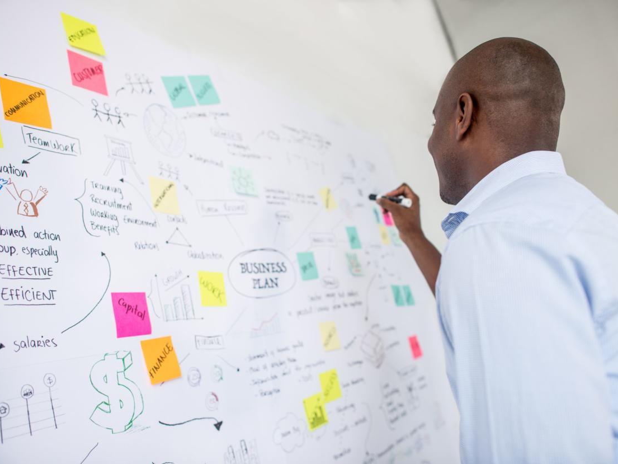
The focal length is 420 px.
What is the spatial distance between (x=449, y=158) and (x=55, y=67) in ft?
2.58

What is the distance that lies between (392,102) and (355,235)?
2.49ft

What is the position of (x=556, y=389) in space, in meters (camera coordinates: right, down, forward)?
(0.31, 0.19, 0.52)

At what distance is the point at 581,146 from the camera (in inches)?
70.9

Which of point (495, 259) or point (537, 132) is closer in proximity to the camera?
point (495, 259)

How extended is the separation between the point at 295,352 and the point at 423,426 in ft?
2.05

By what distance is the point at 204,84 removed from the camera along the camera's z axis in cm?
103

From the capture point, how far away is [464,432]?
2.00 ft

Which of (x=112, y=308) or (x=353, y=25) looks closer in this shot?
(x=112, y=308)

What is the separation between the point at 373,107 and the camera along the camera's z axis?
65.6 inches

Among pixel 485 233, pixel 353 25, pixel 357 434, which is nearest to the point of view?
pixel 485 233

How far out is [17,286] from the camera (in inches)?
24.6

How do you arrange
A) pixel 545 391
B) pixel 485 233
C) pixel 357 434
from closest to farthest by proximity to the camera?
pixel 545 391, pixel 485 233, pixel 357 434

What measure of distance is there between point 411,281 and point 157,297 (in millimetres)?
971

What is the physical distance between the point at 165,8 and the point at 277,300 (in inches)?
29.3

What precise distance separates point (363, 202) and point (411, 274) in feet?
1.09

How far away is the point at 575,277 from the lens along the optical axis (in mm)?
557

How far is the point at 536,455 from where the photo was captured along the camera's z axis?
1.69 ft

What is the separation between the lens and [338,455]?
40.4 inches

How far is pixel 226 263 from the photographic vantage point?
36.7 inches

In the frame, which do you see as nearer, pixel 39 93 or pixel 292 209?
pixel 39 93

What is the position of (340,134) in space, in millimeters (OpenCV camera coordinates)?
(108, -332, 1432)

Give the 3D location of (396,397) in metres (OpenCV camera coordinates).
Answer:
(0.26, 0.50, 1.27)
